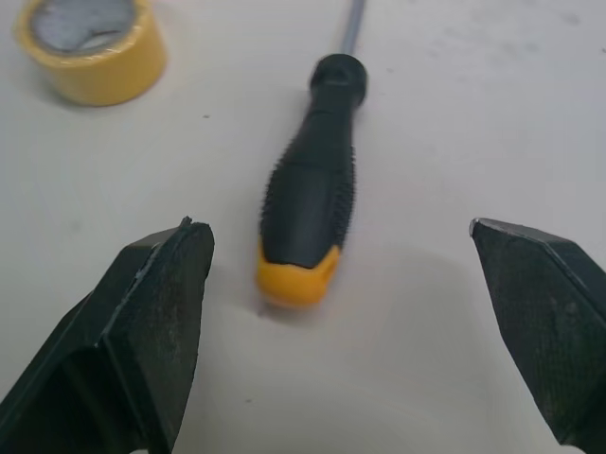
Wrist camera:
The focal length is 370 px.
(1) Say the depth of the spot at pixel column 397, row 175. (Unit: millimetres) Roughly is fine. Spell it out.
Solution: one hundred twenty-five millimetres
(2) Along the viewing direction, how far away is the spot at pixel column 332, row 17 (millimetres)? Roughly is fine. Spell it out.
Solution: one hundred sixty-three millimetres
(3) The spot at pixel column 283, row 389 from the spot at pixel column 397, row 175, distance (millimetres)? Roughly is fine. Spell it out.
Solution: seventy-six millimetres
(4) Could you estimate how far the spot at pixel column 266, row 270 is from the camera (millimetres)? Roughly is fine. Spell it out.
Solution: ninety-nine millimetres
